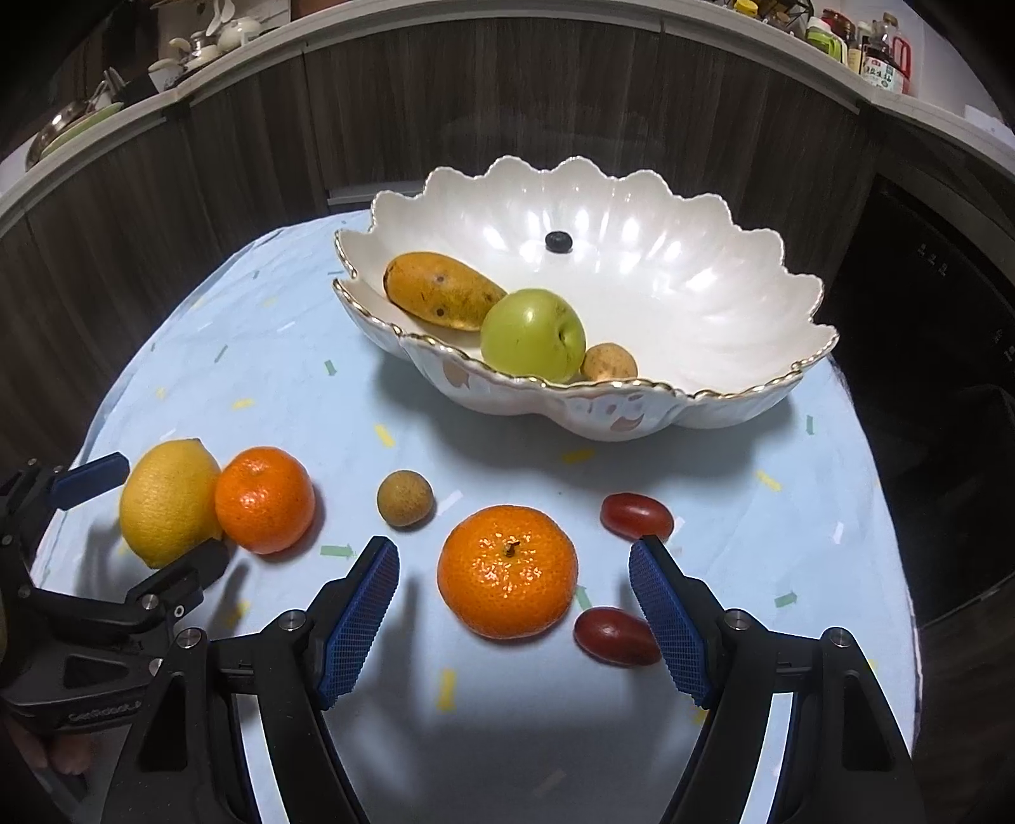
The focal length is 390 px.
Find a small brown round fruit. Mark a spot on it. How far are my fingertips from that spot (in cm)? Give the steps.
Where the fingertips would meet: at (517, 545), depth ≈ 12.9 cm
Small brown round fruit: at (405, 498), depth ≈ 14.5 cm
Ahead = object depth - fingertip depth = 14.5 - 12.9 = 1.6 cm
Right of the fingertips ≈ -4.3 cm
Down from the fingertips ≈ -1.3 cm
Distance = sqrt(ahead^2 + right^2 + down^2) = sqrt(1.6^2 + (-4.3)^2 + (-1.3)^2) = 4.8 cm
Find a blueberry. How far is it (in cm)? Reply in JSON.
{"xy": [559, 239], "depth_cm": 27.3}
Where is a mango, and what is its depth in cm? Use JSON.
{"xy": [438, 292], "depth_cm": 18.2}
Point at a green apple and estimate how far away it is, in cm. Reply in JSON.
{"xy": [533, 336], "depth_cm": 15.9}
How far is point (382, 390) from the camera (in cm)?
20.0
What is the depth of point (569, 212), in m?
0.283
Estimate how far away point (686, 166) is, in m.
0.468
